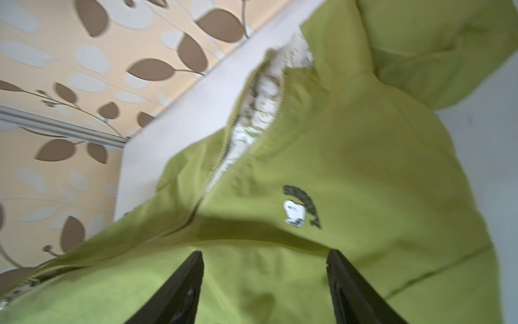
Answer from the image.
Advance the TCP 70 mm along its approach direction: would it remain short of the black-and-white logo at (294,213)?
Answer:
Yes
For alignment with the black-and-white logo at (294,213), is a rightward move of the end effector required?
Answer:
Yes
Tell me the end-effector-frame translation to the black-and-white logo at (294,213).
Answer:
Right by 35 mm, down by 58 mm, forward by 96 mm
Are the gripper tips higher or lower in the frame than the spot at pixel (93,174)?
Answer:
Lower
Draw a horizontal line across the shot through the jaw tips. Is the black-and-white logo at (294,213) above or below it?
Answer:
Above
